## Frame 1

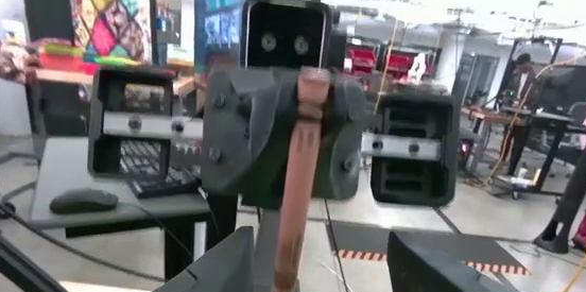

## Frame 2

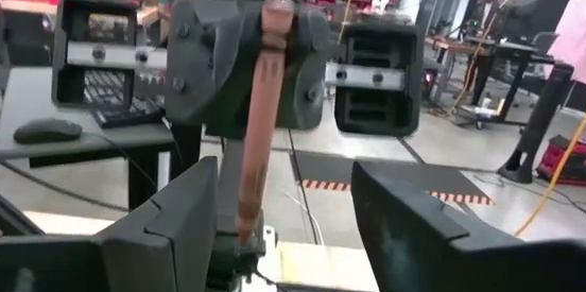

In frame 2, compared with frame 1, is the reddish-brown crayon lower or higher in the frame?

higher

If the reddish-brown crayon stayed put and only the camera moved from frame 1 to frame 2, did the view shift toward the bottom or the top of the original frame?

the bottom

